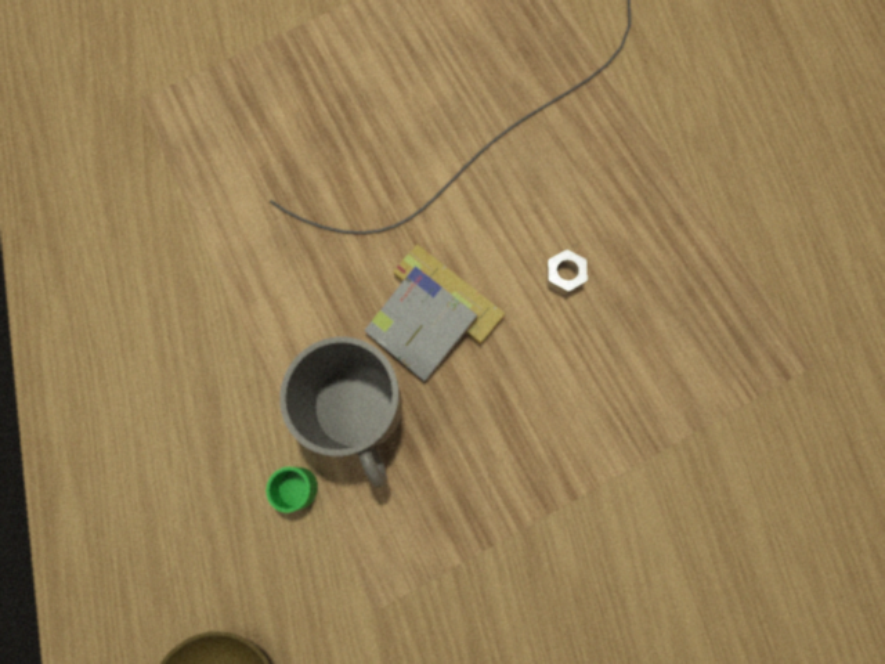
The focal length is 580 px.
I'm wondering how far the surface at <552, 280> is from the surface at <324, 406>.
About 225 millimeters.
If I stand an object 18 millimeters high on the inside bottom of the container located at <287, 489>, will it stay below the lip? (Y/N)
Y.
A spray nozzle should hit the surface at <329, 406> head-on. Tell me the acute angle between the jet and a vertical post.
About 0°.
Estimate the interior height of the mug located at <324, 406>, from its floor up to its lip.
About 74 millimeters.
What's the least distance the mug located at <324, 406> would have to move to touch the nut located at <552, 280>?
About 158 millimeters.
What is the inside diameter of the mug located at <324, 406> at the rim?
About 79 millimeters.
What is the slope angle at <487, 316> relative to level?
About 0°.
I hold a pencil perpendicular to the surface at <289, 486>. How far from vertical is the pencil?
About 1°.
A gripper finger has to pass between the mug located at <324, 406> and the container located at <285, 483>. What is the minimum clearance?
About 26 millimeters.
